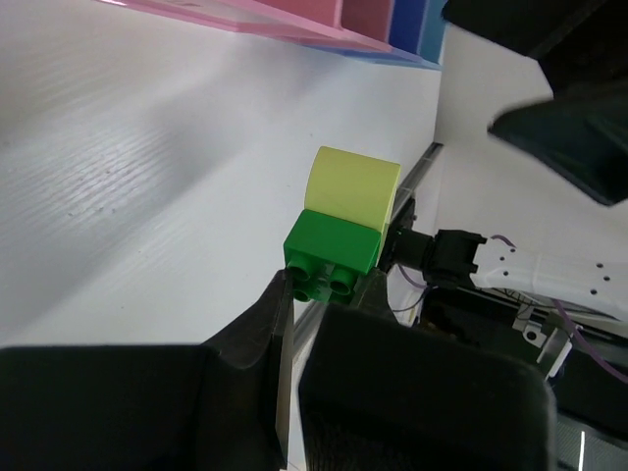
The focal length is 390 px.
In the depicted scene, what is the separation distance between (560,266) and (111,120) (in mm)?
529

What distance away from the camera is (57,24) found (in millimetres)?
156

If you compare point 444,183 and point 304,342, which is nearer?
point 304,342

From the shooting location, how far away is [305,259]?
14.2cm

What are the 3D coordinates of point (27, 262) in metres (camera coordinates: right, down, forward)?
(-0.129, 0.011, 0.171)

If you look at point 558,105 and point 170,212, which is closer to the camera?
point 558,105

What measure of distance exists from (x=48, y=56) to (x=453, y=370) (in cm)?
19.2

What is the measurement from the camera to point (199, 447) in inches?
1.51

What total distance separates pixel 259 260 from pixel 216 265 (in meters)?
0.054

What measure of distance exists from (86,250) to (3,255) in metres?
0.036

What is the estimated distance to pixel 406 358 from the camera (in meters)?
0.039

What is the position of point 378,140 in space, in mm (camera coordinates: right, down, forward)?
(83, -127, 497)

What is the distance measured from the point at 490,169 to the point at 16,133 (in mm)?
805

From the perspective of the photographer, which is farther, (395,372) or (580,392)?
(580,392)

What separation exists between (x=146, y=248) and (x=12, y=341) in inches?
3.04

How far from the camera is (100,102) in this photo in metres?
0.180

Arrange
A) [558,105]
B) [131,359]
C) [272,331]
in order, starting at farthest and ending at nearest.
[558,105]
[272,331]
[131,359]

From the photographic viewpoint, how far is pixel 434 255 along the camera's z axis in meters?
0.597

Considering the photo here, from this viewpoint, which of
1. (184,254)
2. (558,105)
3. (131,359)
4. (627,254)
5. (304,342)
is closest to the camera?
(131,359)

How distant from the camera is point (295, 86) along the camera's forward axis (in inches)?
12.20

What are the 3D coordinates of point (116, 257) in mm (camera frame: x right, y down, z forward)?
(-109, 10, 210)

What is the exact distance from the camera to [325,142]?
14.89 inches

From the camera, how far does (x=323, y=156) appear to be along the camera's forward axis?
5.76 inches
